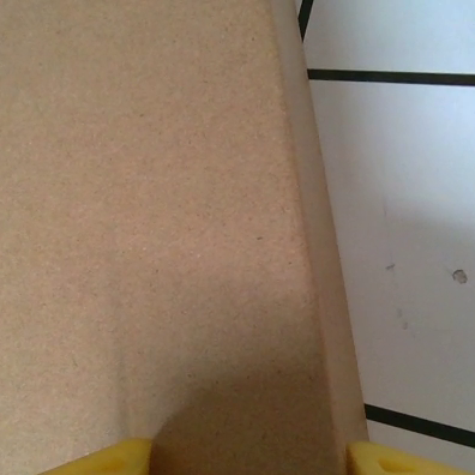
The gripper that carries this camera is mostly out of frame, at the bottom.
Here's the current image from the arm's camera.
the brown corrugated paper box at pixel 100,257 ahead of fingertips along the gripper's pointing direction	0.03 m.
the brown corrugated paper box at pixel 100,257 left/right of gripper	Left.
